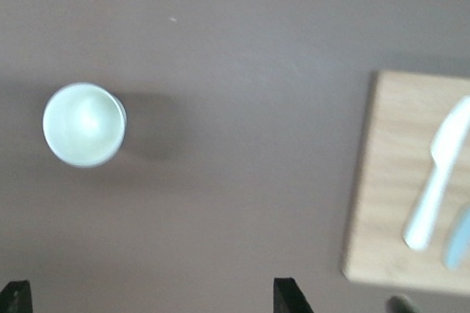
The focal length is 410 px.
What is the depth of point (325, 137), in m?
0.455
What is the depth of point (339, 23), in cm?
43.8
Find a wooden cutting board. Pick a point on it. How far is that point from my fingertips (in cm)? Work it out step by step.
Where the fingertips would meet: at (152, 285), depth ≈ 16.4 cm
Wooden cutting board: at (414, 187), depth ≈ 44.7 cm
Forward = object depth - fingertip depth = 44.7 - 16.4 = 28.3 cm
Right of the fingertips ≈ 26.9 cm
Down from the fingertips ≈ -0.3 cm
Distance = √(forward² + right² + down²) = √(28.3² + 26.9² + (-0.3)²) = 39.0 cm
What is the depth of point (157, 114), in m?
0.458
